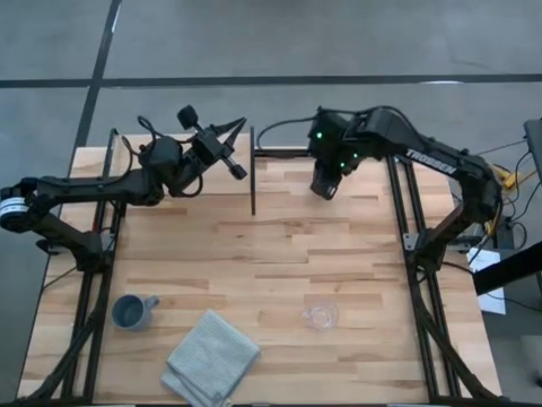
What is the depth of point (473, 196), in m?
0.66
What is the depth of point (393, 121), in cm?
65.8
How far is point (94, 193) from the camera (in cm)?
68.7
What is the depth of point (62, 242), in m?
0.83
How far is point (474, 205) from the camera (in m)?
0.66
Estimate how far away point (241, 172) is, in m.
0.74
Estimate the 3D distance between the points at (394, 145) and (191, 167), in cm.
38.9
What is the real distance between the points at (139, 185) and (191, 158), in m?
0.12
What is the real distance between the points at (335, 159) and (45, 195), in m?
0.58
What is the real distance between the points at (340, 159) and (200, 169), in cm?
29.8
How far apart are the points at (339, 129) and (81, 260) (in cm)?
69.6
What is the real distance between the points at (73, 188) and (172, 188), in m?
0.18
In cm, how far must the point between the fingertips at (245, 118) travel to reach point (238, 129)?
3.2
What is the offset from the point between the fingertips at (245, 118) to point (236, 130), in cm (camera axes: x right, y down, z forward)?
-1.9, 2.9, -1.2
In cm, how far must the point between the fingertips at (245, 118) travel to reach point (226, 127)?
4.9
